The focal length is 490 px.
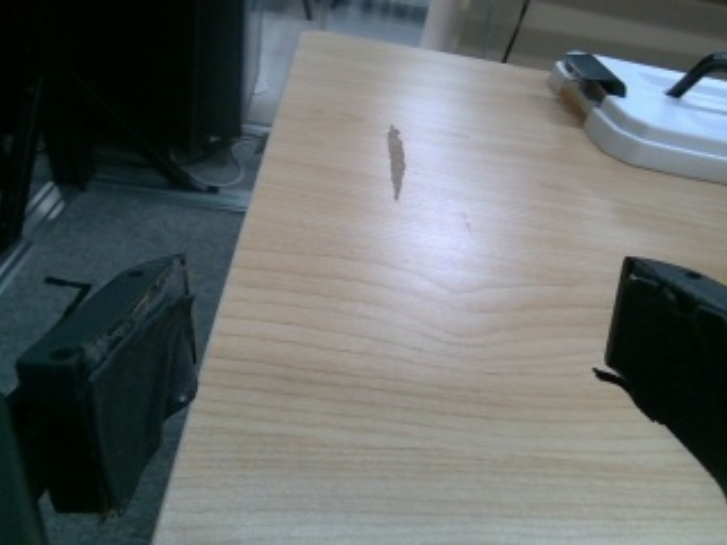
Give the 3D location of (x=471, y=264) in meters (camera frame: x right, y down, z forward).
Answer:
(0.047, -0.003, 0.218)

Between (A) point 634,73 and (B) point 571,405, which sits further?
(A) point 634,73

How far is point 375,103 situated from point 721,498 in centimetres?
28.8

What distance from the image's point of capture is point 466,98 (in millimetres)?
390

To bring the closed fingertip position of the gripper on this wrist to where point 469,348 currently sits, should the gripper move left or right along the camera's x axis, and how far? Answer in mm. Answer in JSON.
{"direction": "right", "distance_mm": 31}

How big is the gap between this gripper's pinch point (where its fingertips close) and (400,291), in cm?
8.2

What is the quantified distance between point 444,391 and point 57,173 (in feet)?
4.354

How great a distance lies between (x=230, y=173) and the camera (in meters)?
1.349

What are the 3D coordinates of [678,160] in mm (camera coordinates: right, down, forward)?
(214, -77, 338)

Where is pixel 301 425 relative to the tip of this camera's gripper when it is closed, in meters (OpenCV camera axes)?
(-0.025, 0.037, 0.028)

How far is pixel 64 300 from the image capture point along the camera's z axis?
0.939m

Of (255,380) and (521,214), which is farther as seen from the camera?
(521,214)

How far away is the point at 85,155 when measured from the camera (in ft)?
3.957

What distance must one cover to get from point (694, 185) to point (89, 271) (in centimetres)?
104.3

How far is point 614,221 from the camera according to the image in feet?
0.906

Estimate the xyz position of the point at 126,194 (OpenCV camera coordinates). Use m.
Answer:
(-0.603, -0.199, 1.234)

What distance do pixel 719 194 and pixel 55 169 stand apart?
1325 millimetres

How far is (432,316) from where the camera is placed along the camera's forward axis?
188 millimetres

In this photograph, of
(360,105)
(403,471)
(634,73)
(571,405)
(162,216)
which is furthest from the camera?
(162,216)

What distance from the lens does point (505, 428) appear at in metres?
0.155

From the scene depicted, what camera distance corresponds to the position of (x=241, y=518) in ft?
0.390

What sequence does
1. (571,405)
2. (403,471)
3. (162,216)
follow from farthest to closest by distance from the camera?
(162,216), (571,405), (403,471)

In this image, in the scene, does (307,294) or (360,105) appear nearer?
(307,294)

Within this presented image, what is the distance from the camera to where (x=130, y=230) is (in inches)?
44.59

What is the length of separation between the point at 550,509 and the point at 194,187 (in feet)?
4.161

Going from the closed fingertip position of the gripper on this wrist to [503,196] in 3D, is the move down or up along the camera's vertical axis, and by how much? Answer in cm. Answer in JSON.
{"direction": "up", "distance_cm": 5.0}

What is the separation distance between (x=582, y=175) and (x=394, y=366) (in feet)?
0.715
